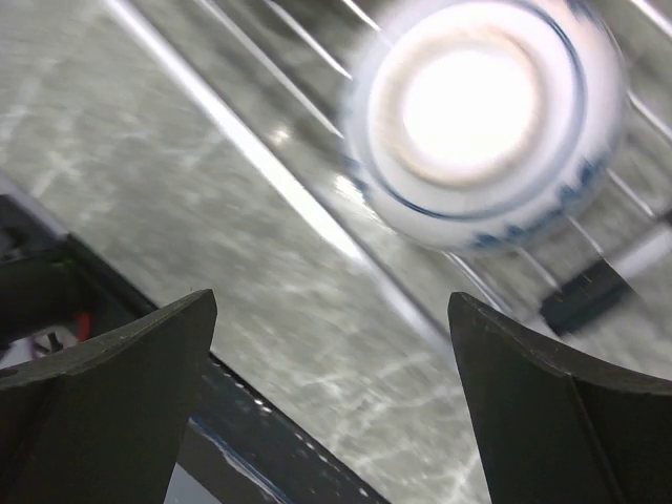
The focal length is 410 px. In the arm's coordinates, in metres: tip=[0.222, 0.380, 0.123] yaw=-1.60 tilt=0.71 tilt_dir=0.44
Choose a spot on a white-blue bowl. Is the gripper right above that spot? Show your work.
White-blue bowl: pixel (484, 110)
Spot straight below the gripper: (406, 236)
Gap right in the picture ≈ 0.048 m
Gap up in the picture ≈ 0.064 m
Picture right, in the arm's axes = (cos(yaw), sin(yaw)) = (cos(-1.60), sin(-1.60)) = (-0.029, -1.000)
Picture up, in the arm's axes = (-sin(yaw), cos(yaw)) = (1.000, -0.029)
Move = gap right × picture right + gap up × picture up = 0.048 × (-0.029, -1.000) + 0.064 × (1.000, -0.029) = (0.063, -0.050) m
Target = tip + move = (0.222, 0.380) + (0.063, -0.050) = (0.285, 0.330) m
Distance to move = √(0.063² + (-0.050)²) = 0.080 m
Lined up (within 0.02 m)? 0.080 ≥ 0.02, so no
